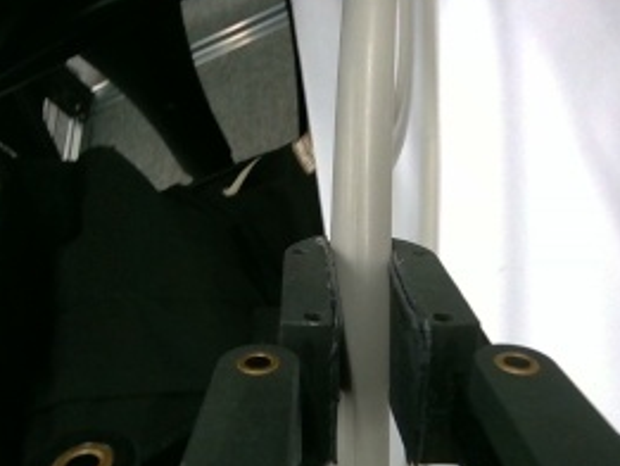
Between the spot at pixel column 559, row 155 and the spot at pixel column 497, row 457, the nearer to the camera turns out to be the spot at pixel column 497, row 457.
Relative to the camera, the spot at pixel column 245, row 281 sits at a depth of 31.5 centimeters.
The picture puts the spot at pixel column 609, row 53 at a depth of 23.8 centimeters.
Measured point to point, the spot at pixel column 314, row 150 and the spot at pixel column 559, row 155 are 12.1 centimeters apart.
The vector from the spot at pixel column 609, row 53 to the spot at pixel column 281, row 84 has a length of 117.9 centimeters.
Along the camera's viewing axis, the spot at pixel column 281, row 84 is 135.7 centimeters out.
